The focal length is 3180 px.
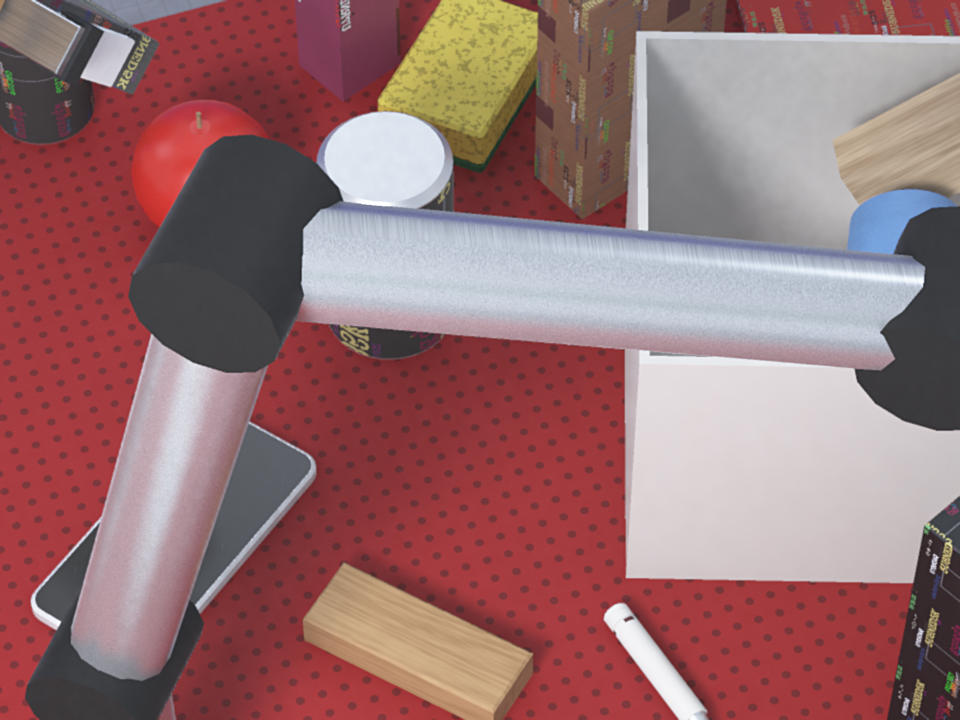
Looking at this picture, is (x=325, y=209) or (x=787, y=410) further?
(x=787, y=410)

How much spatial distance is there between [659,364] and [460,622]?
0.583 feet

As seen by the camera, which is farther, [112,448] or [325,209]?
[112,448]

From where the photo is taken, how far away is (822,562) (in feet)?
4.986

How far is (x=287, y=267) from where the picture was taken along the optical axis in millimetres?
1042

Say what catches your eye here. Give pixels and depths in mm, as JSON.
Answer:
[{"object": "block", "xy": [417, 646], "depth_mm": 1486}]

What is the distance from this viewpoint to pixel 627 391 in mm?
1563

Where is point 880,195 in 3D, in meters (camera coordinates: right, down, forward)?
(0.188, -0.077, 1.494)

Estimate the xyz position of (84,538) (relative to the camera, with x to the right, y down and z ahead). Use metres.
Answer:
(-0.191, 0.086, 1.539)

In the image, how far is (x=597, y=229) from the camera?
1.088 metres

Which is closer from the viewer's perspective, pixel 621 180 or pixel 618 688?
pixel 618 688

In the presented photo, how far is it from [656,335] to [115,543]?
24.4 cm

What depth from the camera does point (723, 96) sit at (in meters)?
1.549

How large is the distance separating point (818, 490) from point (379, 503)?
22.4cm

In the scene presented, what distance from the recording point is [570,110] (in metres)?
1.616

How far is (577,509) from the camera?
5.114 feet

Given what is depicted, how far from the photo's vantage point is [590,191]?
65.24 inches

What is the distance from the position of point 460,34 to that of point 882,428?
0.394 m
